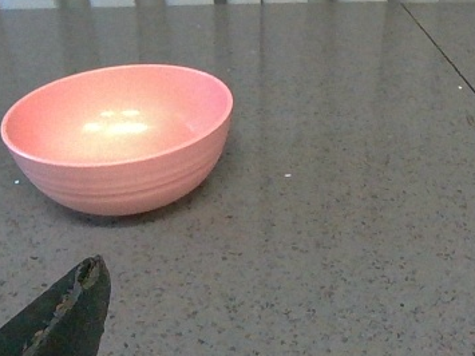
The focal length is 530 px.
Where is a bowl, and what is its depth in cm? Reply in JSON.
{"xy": [119, 137], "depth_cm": 38.6}
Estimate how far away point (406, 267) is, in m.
0.279
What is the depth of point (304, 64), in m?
0.529
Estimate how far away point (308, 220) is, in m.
0.315
